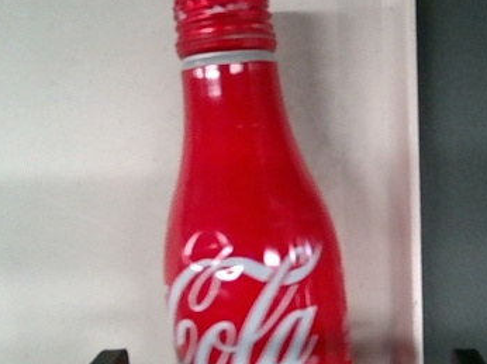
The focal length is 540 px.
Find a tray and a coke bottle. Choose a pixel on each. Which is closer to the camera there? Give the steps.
Tray: pixel (2, 117), depth: about 18.7 cm
Coke bottle: pixel (251, 300), depth: about 13.0 cm
Comparison: 13.0 < 18.7
Closer: coke bottle
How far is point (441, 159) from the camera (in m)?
0.187
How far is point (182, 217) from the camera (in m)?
0.139
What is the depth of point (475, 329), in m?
0.192
